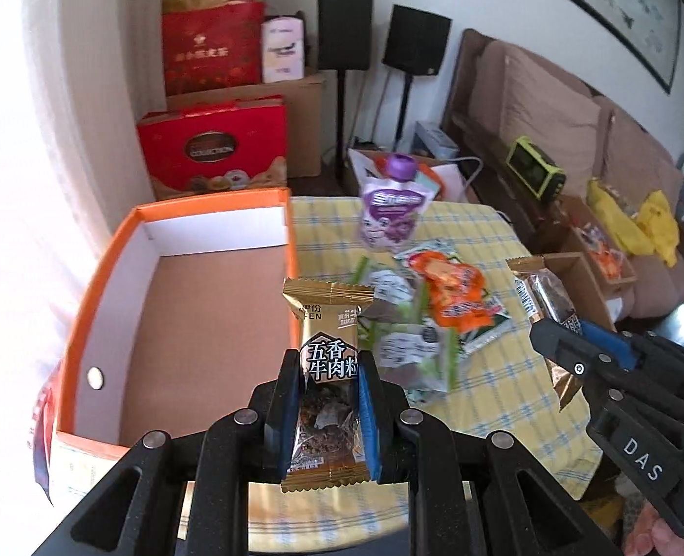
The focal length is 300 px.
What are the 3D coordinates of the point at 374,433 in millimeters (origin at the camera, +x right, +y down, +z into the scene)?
(9, 43, 76)

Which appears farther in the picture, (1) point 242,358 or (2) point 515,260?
(1) point 242,358

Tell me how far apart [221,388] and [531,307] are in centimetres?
23.2

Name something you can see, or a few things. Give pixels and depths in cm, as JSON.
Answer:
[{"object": "red gift box", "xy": [215, 149], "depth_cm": 54.9}, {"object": "purple spouted pouch", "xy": [390, 207], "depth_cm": 31.0}, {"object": "gold snack packet", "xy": [328, 353], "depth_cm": 10.8}, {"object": "orange box", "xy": [99, 286], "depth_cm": 20.3}]

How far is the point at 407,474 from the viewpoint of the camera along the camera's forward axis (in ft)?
0.217

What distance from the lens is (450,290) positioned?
0.287 m

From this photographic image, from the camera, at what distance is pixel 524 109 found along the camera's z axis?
702mm

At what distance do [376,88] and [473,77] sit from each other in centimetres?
36.5

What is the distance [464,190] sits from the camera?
792mm

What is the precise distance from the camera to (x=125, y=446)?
6.81 inches

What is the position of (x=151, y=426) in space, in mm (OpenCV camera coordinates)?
(-156, 123, 190)

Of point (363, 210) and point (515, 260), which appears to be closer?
point (515, 260)

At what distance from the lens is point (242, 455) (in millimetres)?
64

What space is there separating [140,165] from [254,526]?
1.812ft

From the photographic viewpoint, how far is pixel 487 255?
1.209ft

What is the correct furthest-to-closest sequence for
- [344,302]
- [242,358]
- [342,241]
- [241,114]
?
[241,114] > [342,241] > [242,358] > [344,302]

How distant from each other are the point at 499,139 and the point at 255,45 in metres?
0.742

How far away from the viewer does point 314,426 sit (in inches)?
3.90
